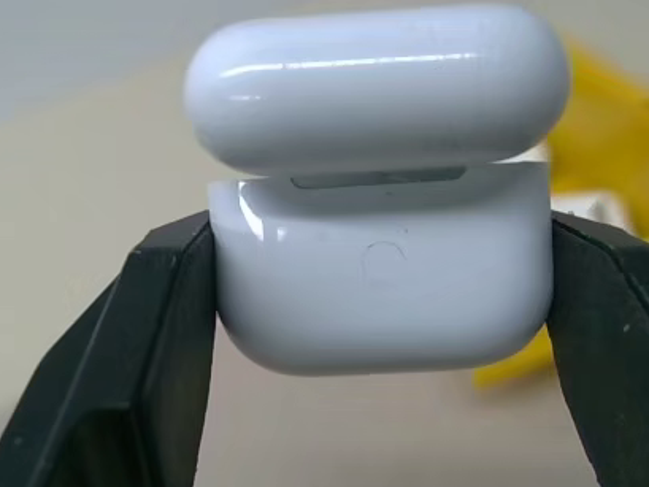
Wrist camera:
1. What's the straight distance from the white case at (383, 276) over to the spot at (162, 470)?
0.038 m
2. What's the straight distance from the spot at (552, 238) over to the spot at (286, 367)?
0.043 m
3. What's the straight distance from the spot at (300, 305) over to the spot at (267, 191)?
0.017 m
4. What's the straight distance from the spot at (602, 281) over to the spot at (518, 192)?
0.017 m
